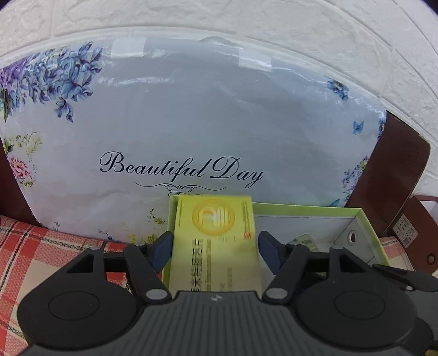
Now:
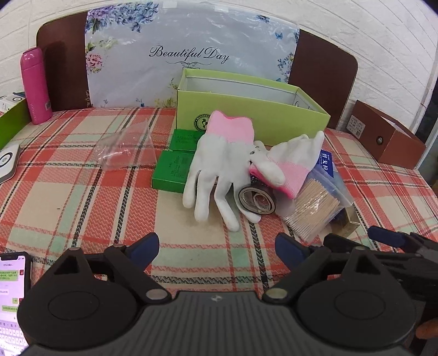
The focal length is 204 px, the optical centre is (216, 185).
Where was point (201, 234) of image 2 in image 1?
out of view
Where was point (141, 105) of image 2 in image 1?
[109, 238]
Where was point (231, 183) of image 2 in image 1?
out of view
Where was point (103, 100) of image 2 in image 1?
[53, 222]
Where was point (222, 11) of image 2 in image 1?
[258, 67]
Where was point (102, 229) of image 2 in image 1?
out of view
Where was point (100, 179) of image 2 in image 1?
out of view
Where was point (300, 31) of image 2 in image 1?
[387, 115]
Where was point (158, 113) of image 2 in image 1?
hidden
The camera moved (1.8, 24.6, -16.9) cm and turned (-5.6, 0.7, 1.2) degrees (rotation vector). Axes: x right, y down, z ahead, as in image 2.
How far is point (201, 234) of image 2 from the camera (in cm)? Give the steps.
Match in image 1: out of view, so can't triangulate
Estimated depth ≈ 21.7 cm
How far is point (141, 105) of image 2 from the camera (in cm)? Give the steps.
Match in image 1: (109, 238)
Lens distortion: too large to triangulate
Estimated depth ≈ 43.6 cm
